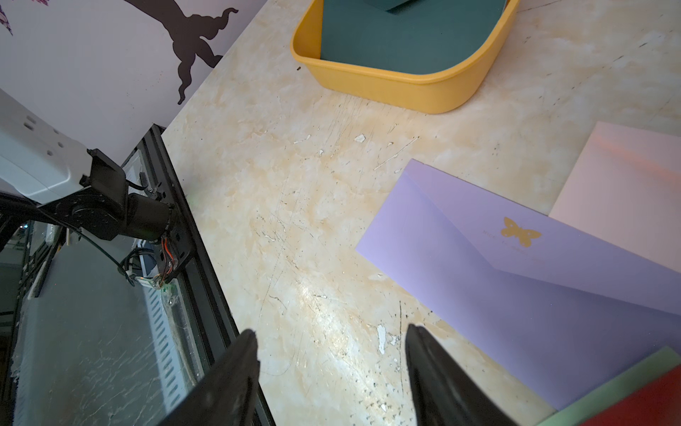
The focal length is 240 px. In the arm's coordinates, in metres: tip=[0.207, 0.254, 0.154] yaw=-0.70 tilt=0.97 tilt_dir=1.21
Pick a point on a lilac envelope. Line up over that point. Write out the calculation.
Lilac envelope: at (516, 288)
Where the gripper would land: (403, 330)
Error right in the picture ≈ 0.090 m
Error up in the picture ≈ 0.029 m
Picture right, in the arm's axes = (cos(yaw), sin(yaw)) = (cos(-0.70), sin(-0.70)) = (0.765, -0.644)
Picture up, in the arm's axes = (-sin(yaw), cos(yaw)) = (0.644, 0.765)
Move = error right × picture right + error up × picture up = 0.090 × (0.765, -0.644) + 0.029 × (0.644, 0.765) = (0.088, -0.036) m
Goal = tip + move = (0.207, 0.254) + (0.088, -0.036) = (0.295, 0.218) m
Distance to move = √(0.088² + (-0.036)²) = 0.095 m
Lined up before moving (within 0.02 m)? 0.095 ≥ 0.02, so no
